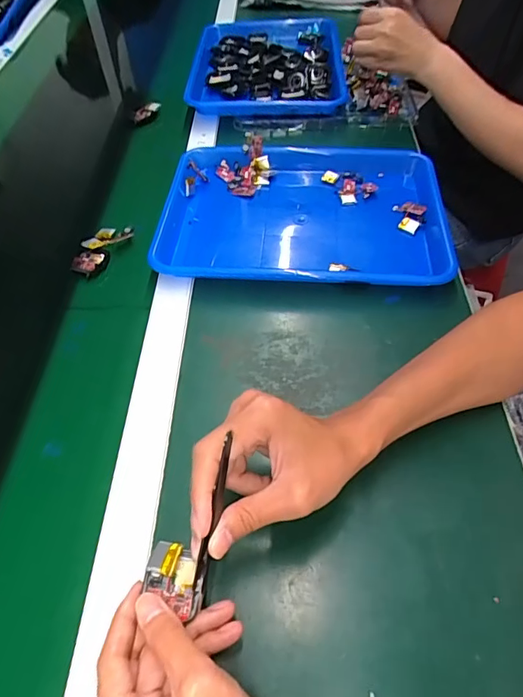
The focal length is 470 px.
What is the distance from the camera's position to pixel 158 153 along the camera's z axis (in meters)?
0.753

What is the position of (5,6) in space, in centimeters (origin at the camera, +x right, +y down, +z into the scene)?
(-56.3, -75.1, 103.4)

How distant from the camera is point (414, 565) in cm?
34.0

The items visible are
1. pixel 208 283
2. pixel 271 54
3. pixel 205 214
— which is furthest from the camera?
pixel 271 54

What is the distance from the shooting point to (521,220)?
824 millimetres

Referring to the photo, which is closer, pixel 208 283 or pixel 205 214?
pixel 208 283

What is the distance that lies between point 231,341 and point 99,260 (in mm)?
195

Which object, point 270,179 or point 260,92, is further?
point 260,92

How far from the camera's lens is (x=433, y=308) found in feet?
1.623

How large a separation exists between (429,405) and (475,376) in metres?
0.052

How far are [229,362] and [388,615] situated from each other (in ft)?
0.818

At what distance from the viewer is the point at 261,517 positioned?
295 millimetres

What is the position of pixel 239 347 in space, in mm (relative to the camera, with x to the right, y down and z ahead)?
(-22, -1, 472)

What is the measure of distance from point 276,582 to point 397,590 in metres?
0.086

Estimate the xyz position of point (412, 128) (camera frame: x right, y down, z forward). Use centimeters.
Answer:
(23.7, -34.6, 74.0)

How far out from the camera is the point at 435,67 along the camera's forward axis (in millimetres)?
635

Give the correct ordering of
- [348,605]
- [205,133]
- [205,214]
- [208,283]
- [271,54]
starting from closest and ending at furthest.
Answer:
1. [348,605]
2. [208,283]
3. [205,214]
4. [205,133]
5. [271,54]

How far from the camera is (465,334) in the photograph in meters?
0.401

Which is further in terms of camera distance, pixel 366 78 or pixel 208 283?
pixel 366 78

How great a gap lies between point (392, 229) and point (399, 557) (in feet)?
1.250

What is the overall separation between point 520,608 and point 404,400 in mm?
160

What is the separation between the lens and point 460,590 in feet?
1.082

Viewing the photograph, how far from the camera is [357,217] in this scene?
1.940ft
